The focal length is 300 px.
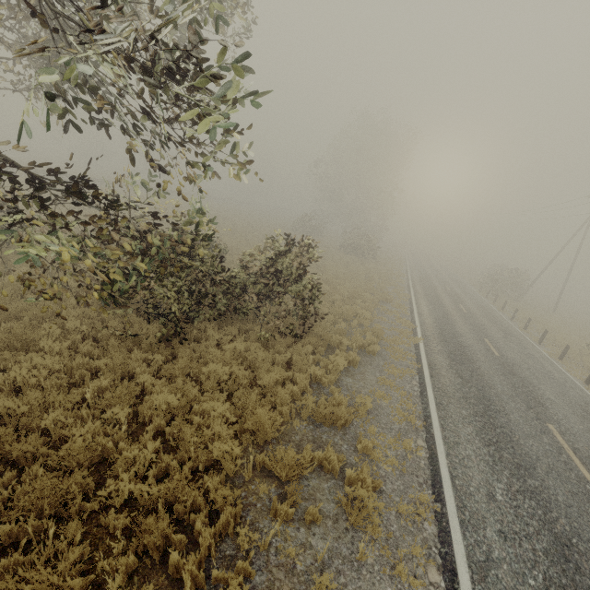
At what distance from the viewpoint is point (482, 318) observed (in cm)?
2030

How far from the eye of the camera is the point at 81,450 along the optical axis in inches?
185

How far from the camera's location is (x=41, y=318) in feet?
25.9

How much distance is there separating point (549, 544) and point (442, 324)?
39.7 ft

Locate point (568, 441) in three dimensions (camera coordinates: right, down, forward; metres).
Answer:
(7.90, 4.23, 8.53)

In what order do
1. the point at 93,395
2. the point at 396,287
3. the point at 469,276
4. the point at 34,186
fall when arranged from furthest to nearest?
the point at 469,276, the point at 396,287, the point at 93,395, the point at 34,186

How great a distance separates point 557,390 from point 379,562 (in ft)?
39.0

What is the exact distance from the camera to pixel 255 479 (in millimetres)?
5309

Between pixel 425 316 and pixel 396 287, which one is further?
pixel 396 287

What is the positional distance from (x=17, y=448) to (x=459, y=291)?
102 ft

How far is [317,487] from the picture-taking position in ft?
17.9

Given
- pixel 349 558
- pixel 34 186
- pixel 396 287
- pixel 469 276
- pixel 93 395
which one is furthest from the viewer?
pixel 469 276

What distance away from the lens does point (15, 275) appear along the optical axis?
9.73 metres

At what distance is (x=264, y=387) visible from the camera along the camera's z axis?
316 inches

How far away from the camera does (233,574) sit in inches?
148

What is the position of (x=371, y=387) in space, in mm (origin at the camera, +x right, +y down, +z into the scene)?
(2332, 2841, 9047)

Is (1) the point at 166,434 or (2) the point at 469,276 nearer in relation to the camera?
(1) the point at 166,434

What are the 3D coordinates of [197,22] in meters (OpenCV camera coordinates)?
(-1.14, -3.20, 3.47)

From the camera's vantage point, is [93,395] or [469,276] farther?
[469,276]
